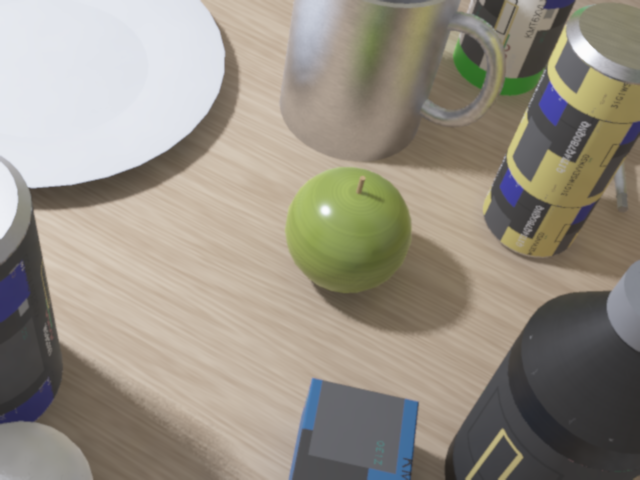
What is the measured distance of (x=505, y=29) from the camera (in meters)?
0.504

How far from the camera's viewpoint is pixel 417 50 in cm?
43.0

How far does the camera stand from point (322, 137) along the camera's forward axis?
0.479 meters

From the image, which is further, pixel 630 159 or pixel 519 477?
pixel 630 159

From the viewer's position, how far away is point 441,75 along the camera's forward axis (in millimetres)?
545

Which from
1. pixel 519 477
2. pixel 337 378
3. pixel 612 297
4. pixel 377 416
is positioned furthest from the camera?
pixel 337 378

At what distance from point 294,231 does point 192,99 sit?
123 millimetres

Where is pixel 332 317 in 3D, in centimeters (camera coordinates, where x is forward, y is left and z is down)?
(42.3, -0.6, 3.8)

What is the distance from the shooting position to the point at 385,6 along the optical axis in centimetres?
40.3

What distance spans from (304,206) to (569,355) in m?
0.158

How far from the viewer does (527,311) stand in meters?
0.442

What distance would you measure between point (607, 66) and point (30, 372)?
0.268 meters

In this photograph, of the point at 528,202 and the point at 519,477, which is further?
the point at 528,202

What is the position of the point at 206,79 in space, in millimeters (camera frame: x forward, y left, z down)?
(492, 65, -92)

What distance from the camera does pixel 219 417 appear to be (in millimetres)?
383

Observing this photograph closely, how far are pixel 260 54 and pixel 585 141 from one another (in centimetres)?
22.4

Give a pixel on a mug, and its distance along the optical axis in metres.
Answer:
[376,73], 0.436 metres

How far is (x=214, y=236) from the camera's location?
44.3cm
